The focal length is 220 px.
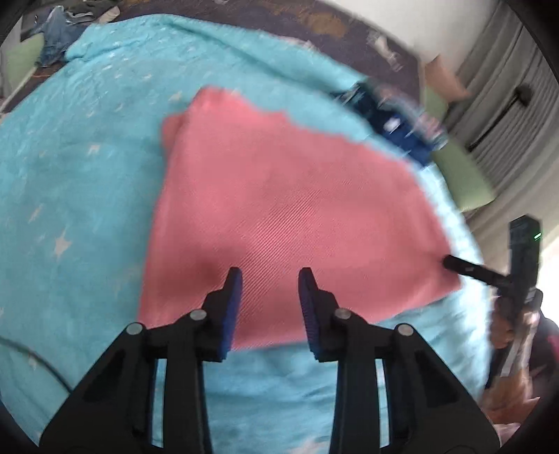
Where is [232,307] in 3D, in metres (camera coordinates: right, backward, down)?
(-0.017, -0.091, 0.038)

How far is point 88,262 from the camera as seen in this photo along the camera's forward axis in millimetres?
108

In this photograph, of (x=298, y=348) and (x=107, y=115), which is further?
(x=107, y=115)

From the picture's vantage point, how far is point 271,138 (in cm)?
23.2

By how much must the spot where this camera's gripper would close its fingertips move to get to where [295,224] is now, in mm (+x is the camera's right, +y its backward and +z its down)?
(20, -41, -33)

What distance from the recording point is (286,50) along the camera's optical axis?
1.977ft

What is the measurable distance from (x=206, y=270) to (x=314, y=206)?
110mm

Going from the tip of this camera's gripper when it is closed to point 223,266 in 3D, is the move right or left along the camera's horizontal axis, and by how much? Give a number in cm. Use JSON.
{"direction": "left", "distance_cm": 3.0}

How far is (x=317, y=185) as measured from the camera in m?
0.209

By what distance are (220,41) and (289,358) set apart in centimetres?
84.5

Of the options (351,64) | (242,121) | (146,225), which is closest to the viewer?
(146,225)

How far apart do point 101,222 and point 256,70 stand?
0.651m

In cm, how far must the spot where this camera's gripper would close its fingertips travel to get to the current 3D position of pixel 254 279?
1.1

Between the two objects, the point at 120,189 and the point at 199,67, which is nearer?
the point at 120,189

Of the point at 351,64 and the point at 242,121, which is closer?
the point at 242,121

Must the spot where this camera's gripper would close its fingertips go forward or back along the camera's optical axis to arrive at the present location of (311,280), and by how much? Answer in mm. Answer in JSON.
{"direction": "back", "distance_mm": 25}

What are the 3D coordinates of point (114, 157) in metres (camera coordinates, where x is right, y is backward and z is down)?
(-0.153, -0.163, -0.063)

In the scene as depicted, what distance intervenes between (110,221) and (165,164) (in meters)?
0.070

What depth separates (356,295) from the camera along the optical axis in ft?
0.502

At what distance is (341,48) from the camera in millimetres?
725

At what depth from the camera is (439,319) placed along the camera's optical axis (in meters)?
0.177

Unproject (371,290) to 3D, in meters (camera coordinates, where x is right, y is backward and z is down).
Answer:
(0.085, -0.161, 0.058)

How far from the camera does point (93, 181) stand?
144mm

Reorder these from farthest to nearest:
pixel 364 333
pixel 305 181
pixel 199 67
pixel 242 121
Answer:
1. pixel 199 67
2. pixel 242 121
3. pixel 305 181
4. pixel 364 333

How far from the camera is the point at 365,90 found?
44.4 cm

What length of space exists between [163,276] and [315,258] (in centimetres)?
10.8

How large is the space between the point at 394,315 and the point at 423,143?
17.02 inches
